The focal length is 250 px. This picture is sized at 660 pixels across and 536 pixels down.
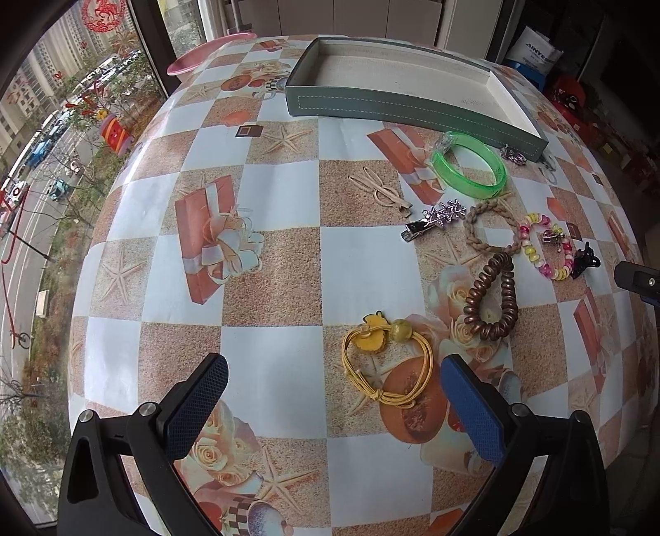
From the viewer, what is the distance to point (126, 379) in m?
0.12

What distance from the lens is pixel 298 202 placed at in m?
0.18

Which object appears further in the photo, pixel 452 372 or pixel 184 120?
pixel 184 120

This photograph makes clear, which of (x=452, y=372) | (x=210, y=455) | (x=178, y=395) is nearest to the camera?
(x=178, y=395)

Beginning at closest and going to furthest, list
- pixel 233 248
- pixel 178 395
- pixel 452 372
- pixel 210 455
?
pixel 178 395 < pixel 452 372 < pixel 210 455 < pixel 233 248

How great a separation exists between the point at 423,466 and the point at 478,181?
0.23 metres

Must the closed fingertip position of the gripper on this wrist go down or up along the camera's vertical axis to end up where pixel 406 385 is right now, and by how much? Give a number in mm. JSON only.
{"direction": "down", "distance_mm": 25}

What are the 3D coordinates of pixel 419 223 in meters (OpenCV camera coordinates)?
(0.059, -0.040, 0.163)

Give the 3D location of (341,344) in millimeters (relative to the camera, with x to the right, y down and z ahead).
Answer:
(5, 36, 144)

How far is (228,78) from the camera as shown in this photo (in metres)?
0.25

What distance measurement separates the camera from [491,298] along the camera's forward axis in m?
0.15

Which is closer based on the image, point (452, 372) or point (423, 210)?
point (452, 372)

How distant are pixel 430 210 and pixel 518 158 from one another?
16.4 centimetres

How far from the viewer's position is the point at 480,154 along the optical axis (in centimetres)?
19.9

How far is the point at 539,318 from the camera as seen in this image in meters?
0.14

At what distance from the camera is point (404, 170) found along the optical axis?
0.623 feet

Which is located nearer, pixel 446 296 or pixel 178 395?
pixel 178 395

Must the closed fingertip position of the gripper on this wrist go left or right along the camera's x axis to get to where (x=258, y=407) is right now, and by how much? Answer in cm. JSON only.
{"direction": "left", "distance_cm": 4.3}

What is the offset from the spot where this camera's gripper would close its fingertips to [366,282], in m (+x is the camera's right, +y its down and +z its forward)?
(0.021, -0.034, 0.026)

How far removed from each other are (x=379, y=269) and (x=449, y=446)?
0.401 ft

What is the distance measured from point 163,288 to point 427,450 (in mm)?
201

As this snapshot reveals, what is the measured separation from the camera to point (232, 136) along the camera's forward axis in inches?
7.93

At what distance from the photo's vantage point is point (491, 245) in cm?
16.7

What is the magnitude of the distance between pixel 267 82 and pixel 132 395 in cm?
35.8

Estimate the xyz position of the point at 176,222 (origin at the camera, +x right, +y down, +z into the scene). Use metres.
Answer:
(-0.121, -0.046, 0.166)

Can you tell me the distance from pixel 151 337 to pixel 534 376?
26.8 centimetres

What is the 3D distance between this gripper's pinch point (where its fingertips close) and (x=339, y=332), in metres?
0.02
